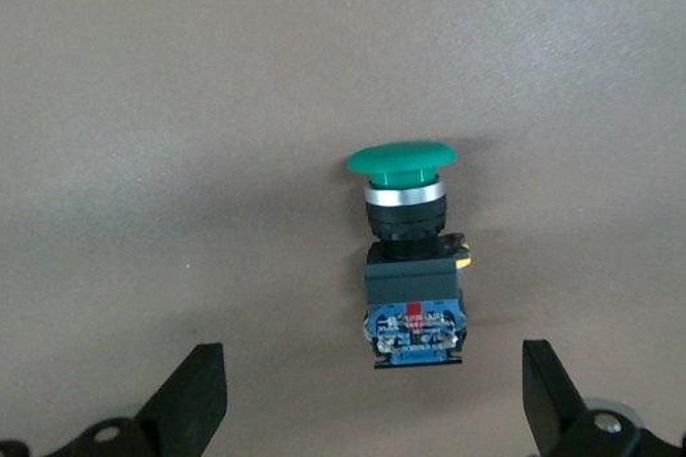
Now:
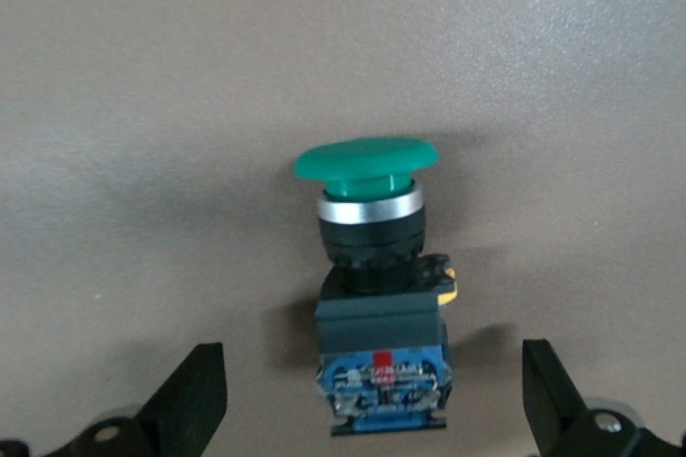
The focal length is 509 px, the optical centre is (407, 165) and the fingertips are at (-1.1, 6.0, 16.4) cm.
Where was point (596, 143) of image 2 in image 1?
[580, 146]
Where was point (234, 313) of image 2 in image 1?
[297, 277]
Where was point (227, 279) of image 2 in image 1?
[289, 252]
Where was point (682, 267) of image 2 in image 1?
[650, 246]
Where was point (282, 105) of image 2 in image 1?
[334, 116]
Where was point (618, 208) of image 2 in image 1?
[598, 198]
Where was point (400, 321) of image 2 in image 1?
[427, 279]
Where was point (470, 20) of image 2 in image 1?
[481, 50]
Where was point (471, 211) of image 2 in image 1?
[481, 200]
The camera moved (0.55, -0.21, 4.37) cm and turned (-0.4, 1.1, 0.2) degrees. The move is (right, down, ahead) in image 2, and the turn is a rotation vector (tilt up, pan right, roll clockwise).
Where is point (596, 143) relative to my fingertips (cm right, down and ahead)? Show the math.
Match in image 1: (580, 146)
Lens distortion: small
Corrected for the turn = (580, 146) rotated by (0.4, -1.1, -0.2) degrees = (569, 142)
Parallax in x = 569 - 596 = -27 px
Pixels from centre = 569 - 407 = 162 px
Depth = (focal length * move right - pixels from centre * move ahead) / parallax = (509 * 0.55 - 162 * 4.37) / (-27) = (279.95 - 707.94) / (-27) = -427.99 / (-27) = 15.9 cm
Right of the camera = (x - centre x) * depth / focal length = (596 - 407) * 15.9 / 509 = 5.9 cm
Down from the camera = (y - centre y) * depth / focal length = (143 - 165) * 15.9 / 509 = -0.7 cm
Offset = (right, down, depth) - fingertips = (5.9, -0.7, 15.9) - (-1.1, 6.0, 16.4) = (7.0, -6.7, -0.5) cm
Is that point where the fingertips would close? no
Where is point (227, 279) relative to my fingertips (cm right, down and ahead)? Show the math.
Match in image 1: (289, 252)
Lens distortion: small
Corrected for the turn = (289, 252) rotated by (0.4, -1.1, -0.2) degrees = (279, 249)
Parallax in x = 279 - 227 = 52 px
Pixels from centre = 279 - 407 = -128 px
Depth = (focal length * move right - pixels from centre * move ahead) / parallax = (509 * 0.55 - (-128) * 4.37) / 52 = (279.95 - (-559.36)) / 52 = 839.31 / 52 = 16.1 cm
Right of the camera = (x - centre x) * depth / focal length = (227 - 407) * 16.1 / 509 = -5.7 cm
Down from the camera = (y - centre y) * depth / focal length = (279 - 165) * 16.1 / 509 = 3.6 cm
Offset = (right, down, depth) - fingertips = (-5.7, 3.6, 16.1) - (-1.1, 6.0, 16.4) = (-4.6, -2.4, -0.3) cm
Is that point where the fingertips would close? no
